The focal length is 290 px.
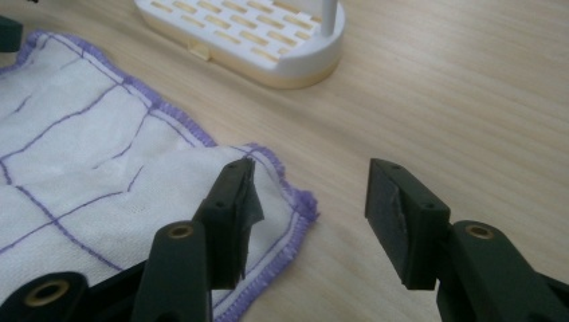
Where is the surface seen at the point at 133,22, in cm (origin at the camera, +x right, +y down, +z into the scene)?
(-11.6, -10.8, 22.4)

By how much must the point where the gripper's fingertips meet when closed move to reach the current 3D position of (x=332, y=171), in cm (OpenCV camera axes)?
(1.7, -0.1, 4.4)

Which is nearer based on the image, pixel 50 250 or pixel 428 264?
pixel 428 264

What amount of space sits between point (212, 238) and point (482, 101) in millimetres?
174

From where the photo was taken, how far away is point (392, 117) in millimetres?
168

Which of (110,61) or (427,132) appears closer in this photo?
(427,132)

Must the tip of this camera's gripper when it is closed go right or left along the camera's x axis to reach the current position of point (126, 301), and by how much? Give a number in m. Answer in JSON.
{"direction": "left", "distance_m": 0.041}

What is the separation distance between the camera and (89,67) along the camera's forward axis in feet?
0.643

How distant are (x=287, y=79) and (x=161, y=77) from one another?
8.8 cm

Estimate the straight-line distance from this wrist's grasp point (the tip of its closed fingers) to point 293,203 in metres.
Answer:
0.033

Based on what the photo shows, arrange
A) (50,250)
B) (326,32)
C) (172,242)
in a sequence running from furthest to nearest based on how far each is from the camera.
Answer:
(326,32), (50,250), (172,242)

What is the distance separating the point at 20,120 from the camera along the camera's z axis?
0.604 ft

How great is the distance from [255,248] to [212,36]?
0.448ft

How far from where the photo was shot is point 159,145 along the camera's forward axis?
0.166 metres

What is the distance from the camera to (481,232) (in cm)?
6.7

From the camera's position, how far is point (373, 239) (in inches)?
5.46

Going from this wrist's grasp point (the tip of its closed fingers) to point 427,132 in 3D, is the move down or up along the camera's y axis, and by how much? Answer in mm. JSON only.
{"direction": "up", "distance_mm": 23}

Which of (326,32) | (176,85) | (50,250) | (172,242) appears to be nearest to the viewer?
(172,242)

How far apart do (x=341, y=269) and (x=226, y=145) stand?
0.088 meters

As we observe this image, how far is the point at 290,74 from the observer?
0.557 ft

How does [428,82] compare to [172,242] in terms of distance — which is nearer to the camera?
[172,242]

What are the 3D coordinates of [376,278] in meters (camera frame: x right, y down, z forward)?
(0.042, 0.053, 0.131)

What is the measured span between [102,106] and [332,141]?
0.472 feet

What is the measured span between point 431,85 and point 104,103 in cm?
20.3

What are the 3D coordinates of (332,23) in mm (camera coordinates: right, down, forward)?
(26, -74, 157)

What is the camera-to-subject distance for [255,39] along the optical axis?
0.187 metres

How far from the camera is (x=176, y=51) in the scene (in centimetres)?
20.6
